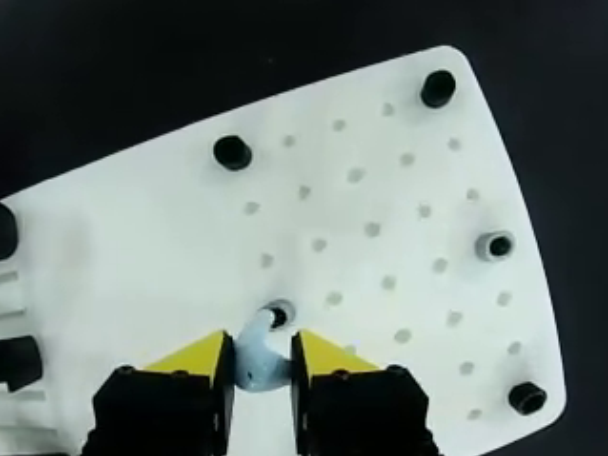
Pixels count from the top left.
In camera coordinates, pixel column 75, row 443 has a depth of 14.5 cm.
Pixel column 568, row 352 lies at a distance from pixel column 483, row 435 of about 4.8 cm.
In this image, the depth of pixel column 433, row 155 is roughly 14.2 cm.
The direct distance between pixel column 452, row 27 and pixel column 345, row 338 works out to 13.5 cm.
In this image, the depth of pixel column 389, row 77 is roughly 14.6 cm.
